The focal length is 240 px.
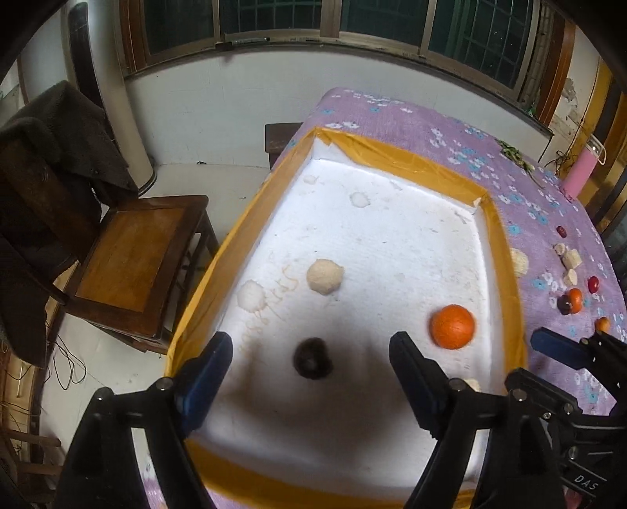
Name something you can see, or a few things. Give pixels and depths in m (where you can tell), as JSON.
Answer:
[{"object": "pale beige chunk", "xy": [325, 276], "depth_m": 0.161}, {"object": "wooden chair", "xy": [133, 257], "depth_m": 0.508}, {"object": "pink bottle", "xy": [582, 172]}, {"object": "dark round fruit", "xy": [311, 358], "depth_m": 0.132}]

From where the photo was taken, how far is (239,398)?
0.129m

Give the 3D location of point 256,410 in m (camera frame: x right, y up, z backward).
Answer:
(-0.032, -0.086, -0.126)

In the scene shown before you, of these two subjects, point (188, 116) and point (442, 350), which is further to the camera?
point (188, 116)

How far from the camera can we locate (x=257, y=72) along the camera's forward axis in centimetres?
92.3

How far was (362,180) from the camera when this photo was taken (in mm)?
252

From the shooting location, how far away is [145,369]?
2.517ft

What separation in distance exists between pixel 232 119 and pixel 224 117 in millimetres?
52

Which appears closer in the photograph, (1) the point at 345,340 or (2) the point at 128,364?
(1) the point at 345,340

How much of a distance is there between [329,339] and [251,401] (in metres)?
0.066

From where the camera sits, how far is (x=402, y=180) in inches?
10.08

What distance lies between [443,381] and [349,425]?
82 millimetres

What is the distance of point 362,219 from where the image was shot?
21.9 centimetres

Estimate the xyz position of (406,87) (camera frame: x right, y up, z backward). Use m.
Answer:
(0.476, 0.899, -0.862)

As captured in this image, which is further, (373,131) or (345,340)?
(373,131)

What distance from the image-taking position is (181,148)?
1.402m

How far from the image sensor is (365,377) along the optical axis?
0.144 metres

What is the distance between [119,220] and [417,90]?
138.3cm
